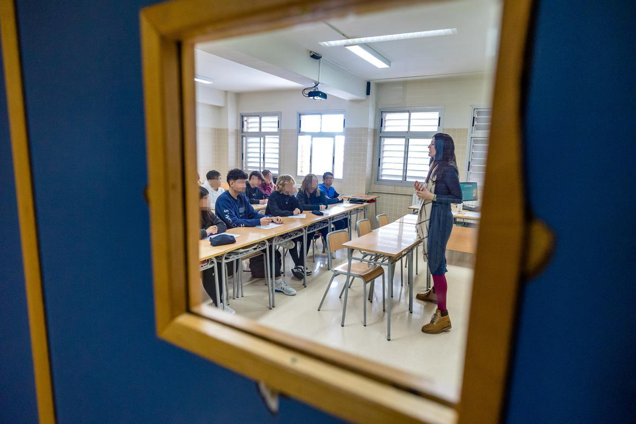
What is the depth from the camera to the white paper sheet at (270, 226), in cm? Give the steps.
Edge pixels: (255, 227), (282, 224)
Real size across the view ≈ 31.8 cm
Size in the image = √((282 - 255)² + (227 - 224)²) = 27 px
Focal length ≈ 330 px
Depth = focal length × real size / size in the image = 330 × 31.8 / 27 = 388.7 cm
